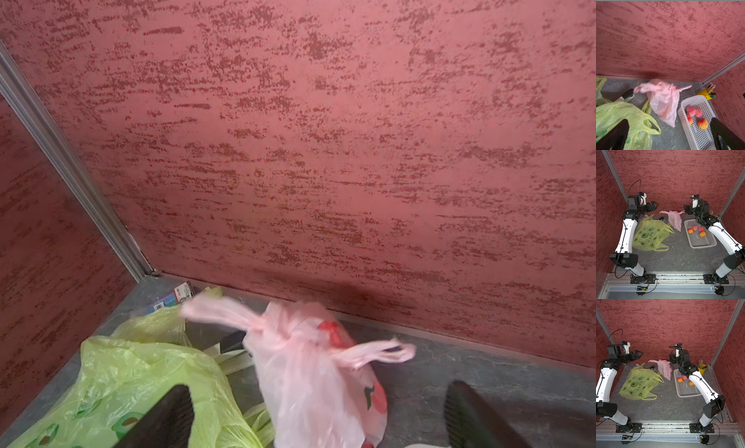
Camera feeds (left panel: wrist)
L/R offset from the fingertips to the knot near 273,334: Left by 4.8 cm
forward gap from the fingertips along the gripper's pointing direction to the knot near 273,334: 20.8 cm
